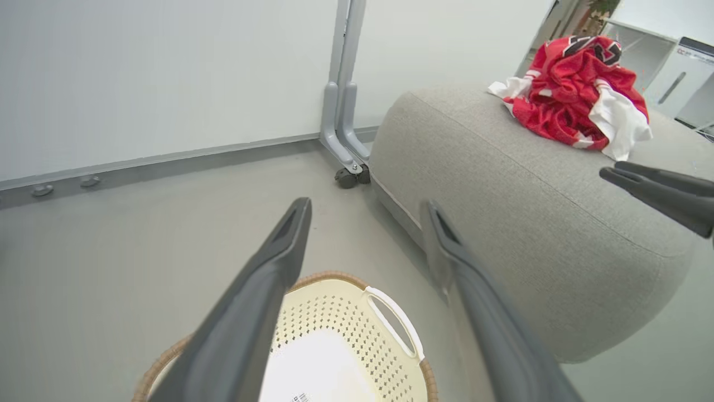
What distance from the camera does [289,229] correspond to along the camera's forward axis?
9.0 centimetres

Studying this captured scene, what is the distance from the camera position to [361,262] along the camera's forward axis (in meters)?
0.61

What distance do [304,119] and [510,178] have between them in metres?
0.57

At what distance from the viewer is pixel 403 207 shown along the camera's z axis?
0.59 metres

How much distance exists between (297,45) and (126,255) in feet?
1.89

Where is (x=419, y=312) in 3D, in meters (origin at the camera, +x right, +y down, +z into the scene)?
(0.127, 0.242, 0.547)

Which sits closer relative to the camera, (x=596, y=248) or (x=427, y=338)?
(x=596, y=248)

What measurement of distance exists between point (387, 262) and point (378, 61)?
0.57 metres

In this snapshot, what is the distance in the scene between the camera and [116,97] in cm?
51.0

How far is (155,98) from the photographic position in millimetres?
549

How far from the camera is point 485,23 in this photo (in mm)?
935

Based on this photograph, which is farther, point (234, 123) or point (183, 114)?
point (234, 123)

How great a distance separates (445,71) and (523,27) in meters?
0.42

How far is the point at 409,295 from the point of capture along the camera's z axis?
57.1cm

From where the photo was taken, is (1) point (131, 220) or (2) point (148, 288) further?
(1) point (131, 220)

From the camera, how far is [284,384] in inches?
15.92

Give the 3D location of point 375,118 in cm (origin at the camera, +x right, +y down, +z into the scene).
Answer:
(6.6, -25.6, 93.8)

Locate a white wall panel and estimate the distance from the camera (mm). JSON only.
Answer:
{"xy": [167, 78], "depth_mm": 541}
